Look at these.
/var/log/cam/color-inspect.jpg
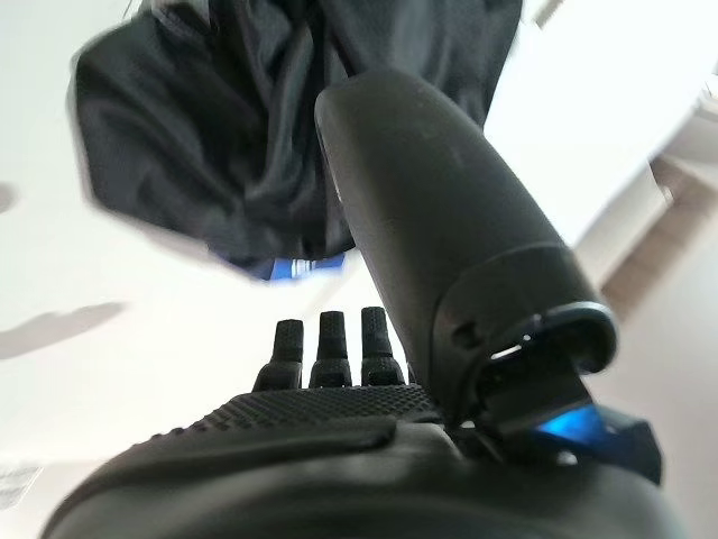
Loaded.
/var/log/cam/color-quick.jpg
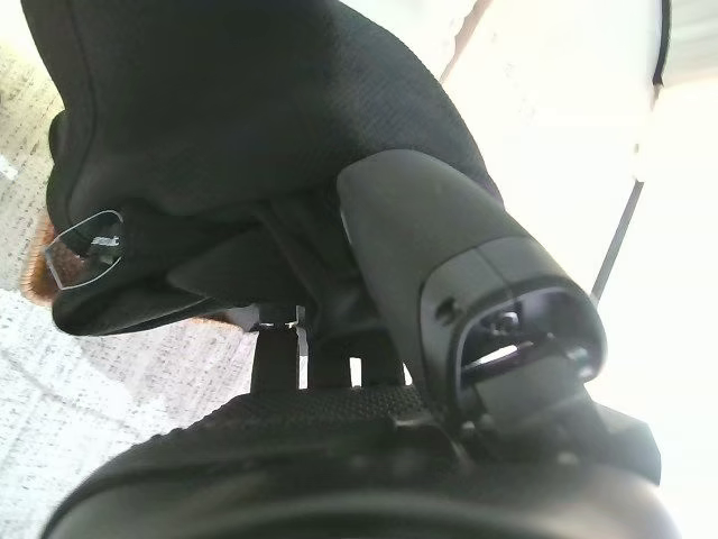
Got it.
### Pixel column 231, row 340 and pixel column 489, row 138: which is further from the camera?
pixel column 489, row 138

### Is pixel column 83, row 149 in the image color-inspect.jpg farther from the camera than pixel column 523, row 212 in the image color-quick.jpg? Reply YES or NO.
NO

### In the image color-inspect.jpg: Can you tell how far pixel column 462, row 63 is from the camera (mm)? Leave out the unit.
332

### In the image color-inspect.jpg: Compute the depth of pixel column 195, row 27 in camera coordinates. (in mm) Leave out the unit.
235

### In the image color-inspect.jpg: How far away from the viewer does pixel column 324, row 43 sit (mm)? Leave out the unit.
236

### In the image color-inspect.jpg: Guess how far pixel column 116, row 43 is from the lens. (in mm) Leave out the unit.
227

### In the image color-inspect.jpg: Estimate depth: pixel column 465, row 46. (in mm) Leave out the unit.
325

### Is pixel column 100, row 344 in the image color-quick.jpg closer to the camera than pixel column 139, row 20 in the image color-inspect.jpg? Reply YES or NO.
NO

